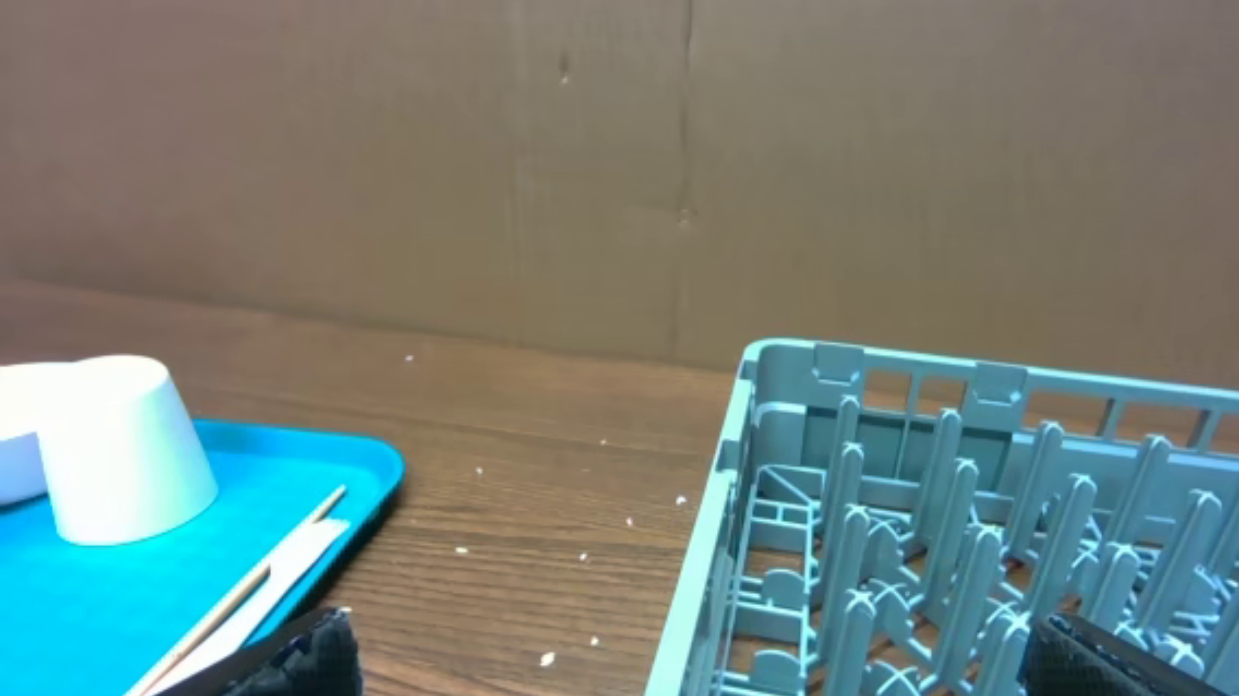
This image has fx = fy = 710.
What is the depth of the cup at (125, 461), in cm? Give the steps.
Physical size ≈ 10.0 cm
Edge pixels: (100, 359), (144, 537)
Size in the image = √((144 − 100)² + (537 − 359)²) = 183 px
Depth = focal length × physical size / size in the image = 710 × 10.0 / 183 = 38.8 cm
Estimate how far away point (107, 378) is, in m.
0.375
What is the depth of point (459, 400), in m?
0.562
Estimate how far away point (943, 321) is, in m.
0.588
